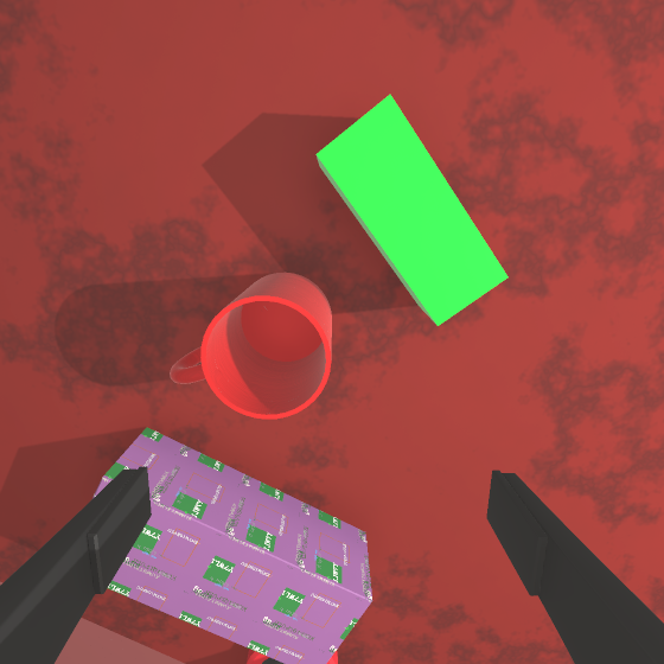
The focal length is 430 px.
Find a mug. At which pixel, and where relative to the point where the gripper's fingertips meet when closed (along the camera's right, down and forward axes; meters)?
(266,349), offset (-0.049, -0.031, 0.221)

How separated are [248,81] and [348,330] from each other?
191 millimetres

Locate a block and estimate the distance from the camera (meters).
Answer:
[410, 212], 0.256 meters

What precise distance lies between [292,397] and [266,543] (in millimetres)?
126

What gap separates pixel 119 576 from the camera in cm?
31.5

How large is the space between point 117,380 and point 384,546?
0.28 metres

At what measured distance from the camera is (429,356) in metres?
0.35

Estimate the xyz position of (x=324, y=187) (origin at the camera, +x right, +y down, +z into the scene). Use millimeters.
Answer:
(-6, -105, 313)

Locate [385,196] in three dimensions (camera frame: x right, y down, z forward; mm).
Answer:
(32, -80, 253)

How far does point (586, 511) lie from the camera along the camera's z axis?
38.5 cm

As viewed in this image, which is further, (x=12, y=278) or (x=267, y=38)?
(x=12, y=278)

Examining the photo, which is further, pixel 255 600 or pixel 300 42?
pixel 255 600

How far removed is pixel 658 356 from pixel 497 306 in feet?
0.46

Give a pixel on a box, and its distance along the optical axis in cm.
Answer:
(242, 556), 31.0 cm

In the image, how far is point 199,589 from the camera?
1.044 feet

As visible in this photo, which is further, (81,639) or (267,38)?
(81,639)

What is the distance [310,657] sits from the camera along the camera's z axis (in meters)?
0.34

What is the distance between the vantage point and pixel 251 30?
28.7cm

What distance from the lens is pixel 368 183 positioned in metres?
0.25

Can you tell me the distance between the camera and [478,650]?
0.43 meters
